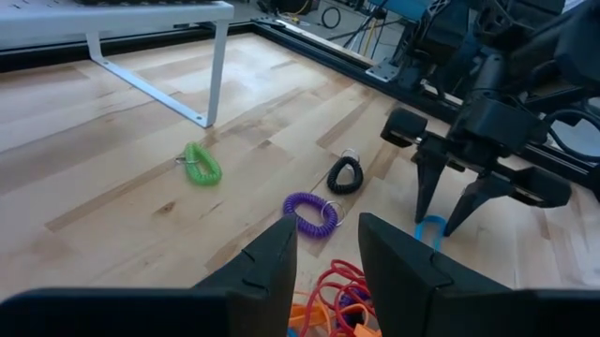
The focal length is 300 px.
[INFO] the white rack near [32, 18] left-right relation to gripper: left
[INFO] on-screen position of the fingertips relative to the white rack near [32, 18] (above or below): below
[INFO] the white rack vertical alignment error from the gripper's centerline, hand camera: up by 8 centimetres
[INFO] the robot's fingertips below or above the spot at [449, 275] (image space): above
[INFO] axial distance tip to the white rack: 9 centimetres
